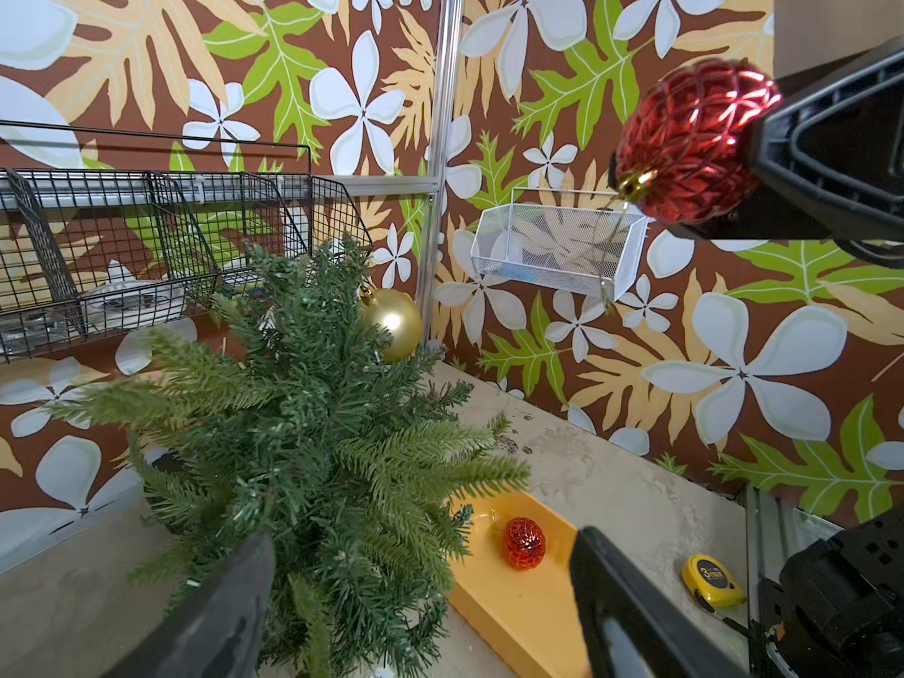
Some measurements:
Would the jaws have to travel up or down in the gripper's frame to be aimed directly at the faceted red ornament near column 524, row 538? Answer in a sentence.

To aim directly at the faceted red ornament near column 524, row 538, the end effector must shift, in its own frame, down.

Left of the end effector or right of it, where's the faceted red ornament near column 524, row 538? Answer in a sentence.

For alignment with the faceted red ornament near column 524, row 538, the direction of travel is right.

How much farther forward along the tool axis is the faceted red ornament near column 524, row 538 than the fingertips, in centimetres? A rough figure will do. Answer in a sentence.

In the pointing direction, the distance still to close between the jaws and the faceted red ornament near column 524, row 538 is 26 centimeters.

